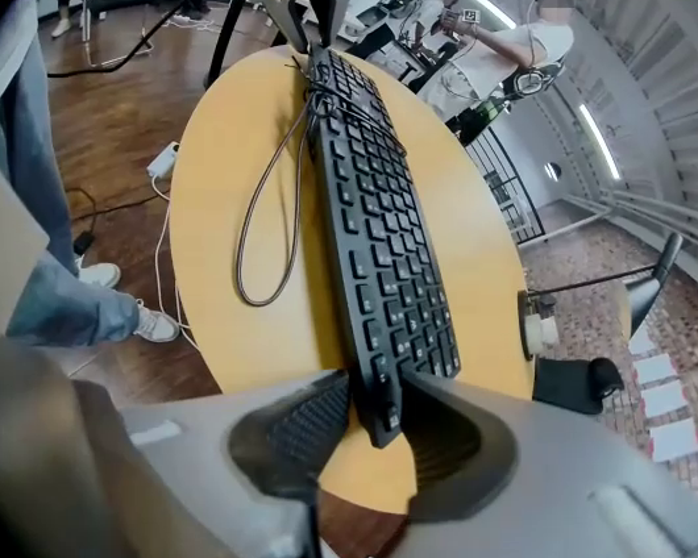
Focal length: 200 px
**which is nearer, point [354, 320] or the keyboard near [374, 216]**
Point [354, 320].

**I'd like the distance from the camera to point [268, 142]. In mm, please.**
Around 134 millimeters.

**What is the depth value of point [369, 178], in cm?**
Around 15.4 centimeters.

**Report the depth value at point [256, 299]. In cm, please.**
Around 10.6 centimeters.

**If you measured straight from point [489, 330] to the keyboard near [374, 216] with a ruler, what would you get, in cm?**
Around 27.3 centimeters.

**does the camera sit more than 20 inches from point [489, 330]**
No.

